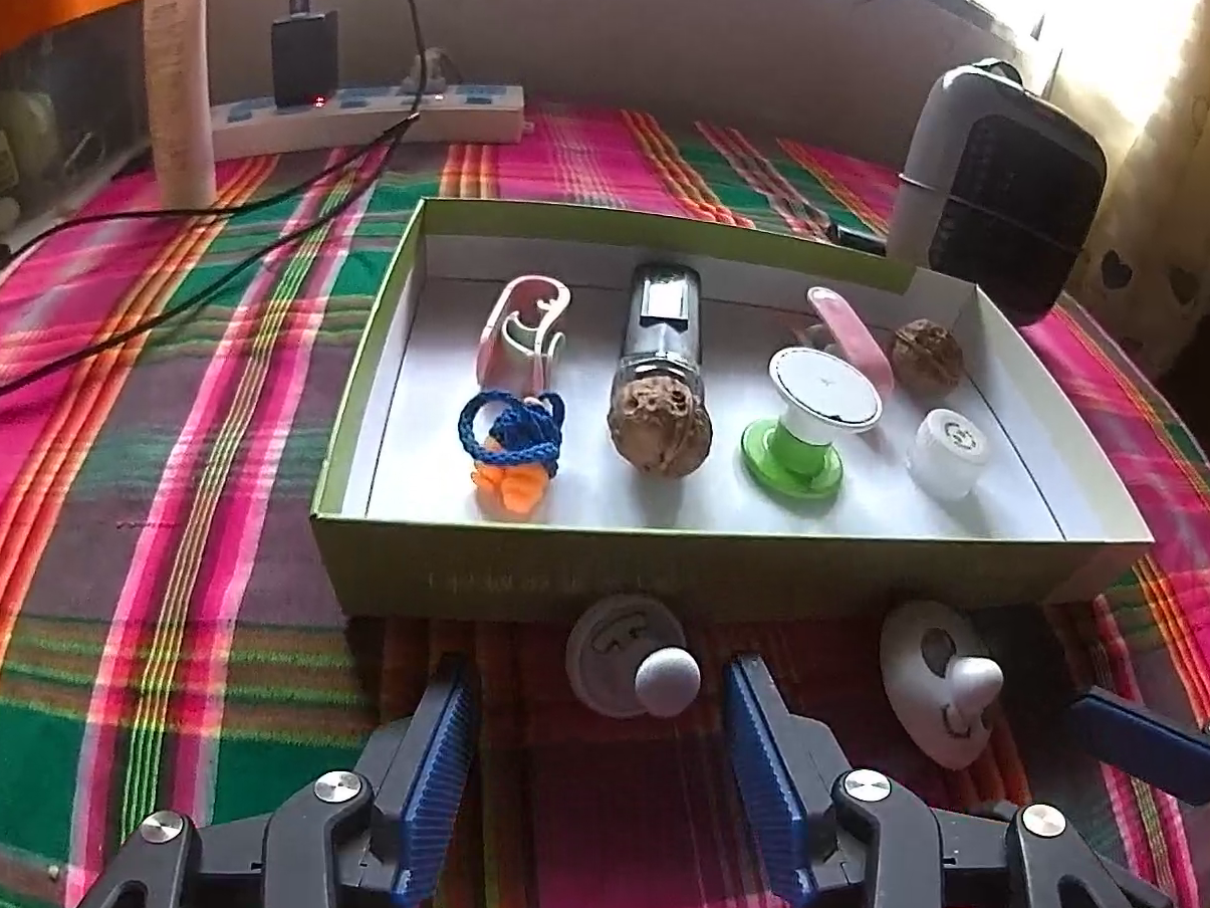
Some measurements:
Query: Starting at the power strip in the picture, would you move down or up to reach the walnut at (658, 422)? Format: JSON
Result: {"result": "down"}
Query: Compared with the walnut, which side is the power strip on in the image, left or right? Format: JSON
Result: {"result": "left"}
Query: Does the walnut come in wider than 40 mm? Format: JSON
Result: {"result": false}
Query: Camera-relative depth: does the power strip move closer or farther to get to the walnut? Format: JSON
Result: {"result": "closer"}
